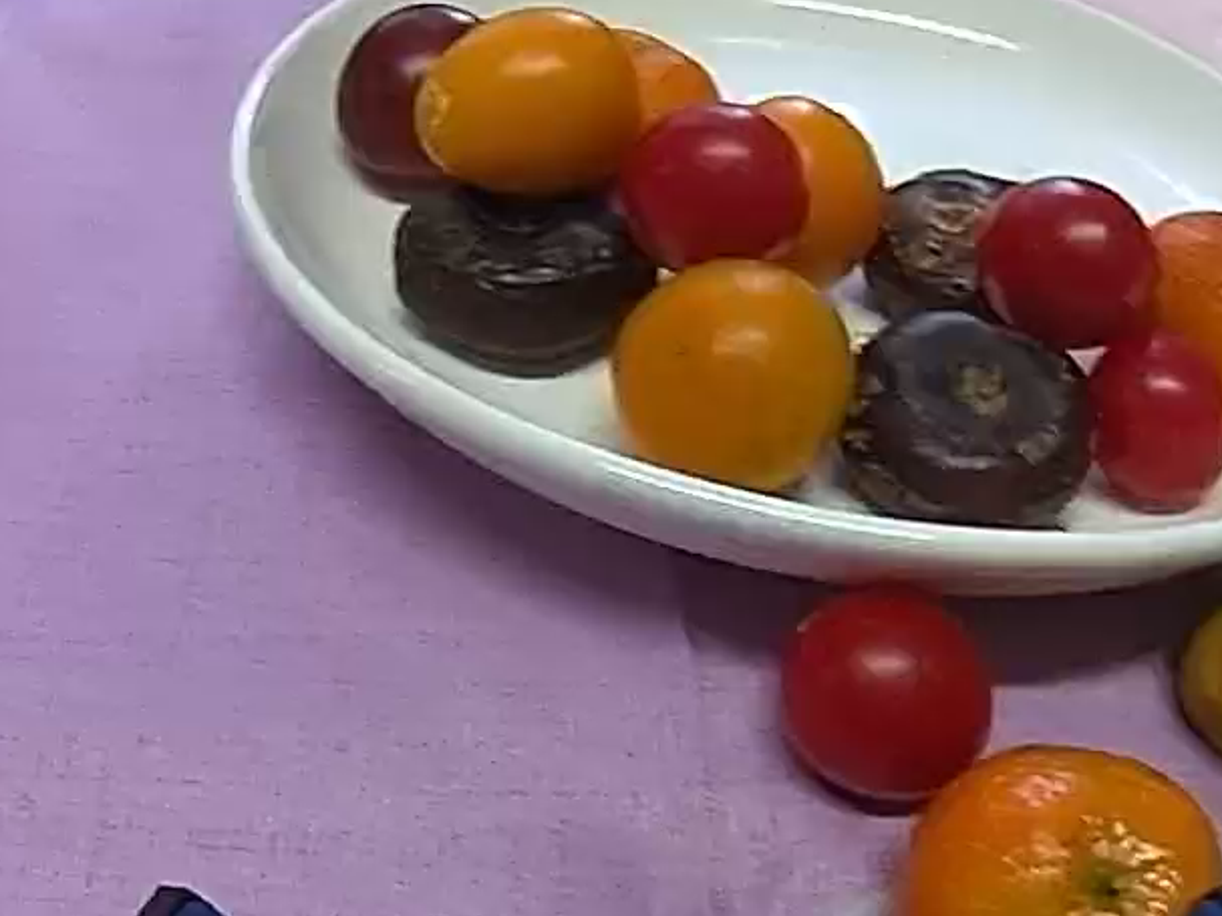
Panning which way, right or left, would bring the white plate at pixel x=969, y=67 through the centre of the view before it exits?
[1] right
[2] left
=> [1]
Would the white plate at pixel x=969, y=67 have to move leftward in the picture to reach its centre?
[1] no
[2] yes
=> [2]
